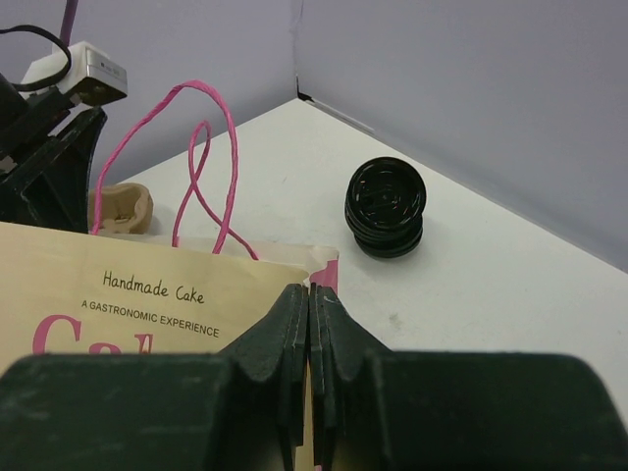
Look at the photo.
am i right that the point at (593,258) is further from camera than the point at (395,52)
No
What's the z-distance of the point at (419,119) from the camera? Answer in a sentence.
From where the picture was taken, the point at (419,119) is about 24.9 in away.
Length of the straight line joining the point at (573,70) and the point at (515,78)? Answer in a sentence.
Measured in 3D, the distance from the point at (573,70) to the point at (515,78) is 2.6 in.
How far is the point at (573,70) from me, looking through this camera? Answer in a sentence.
Measured from the camera, the point at (573,70) is 16.8 in away.
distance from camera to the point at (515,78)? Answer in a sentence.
In camera coordinates, the point at (515,78) has a depth of 18.9 in.
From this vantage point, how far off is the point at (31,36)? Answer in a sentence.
In this image, the depth of the point at (31,36) is roughly 19.6 in.
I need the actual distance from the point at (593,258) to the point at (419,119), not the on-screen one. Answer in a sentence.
The distance separating the point at (593,258) and the point at (419,119) is roughly 12.6 in.
